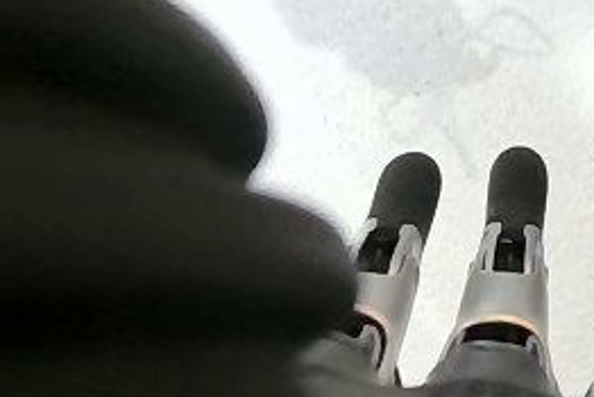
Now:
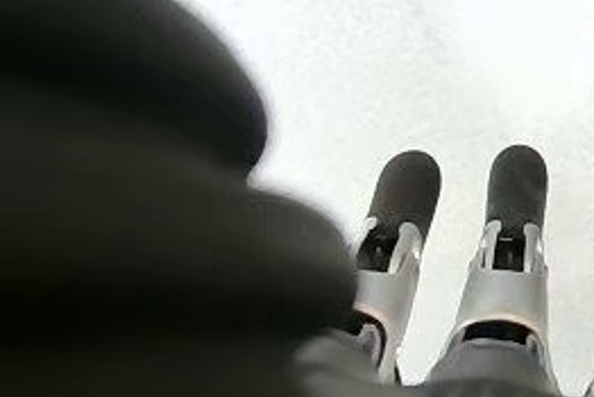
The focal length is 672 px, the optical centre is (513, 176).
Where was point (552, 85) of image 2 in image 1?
out of view
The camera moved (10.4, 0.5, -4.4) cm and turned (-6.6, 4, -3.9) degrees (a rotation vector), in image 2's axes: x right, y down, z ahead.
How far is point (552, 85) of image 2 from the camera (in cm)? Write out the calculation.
Same point in image 1: out of view, so can't triangulate
Depth by eye: about 61.2 cm
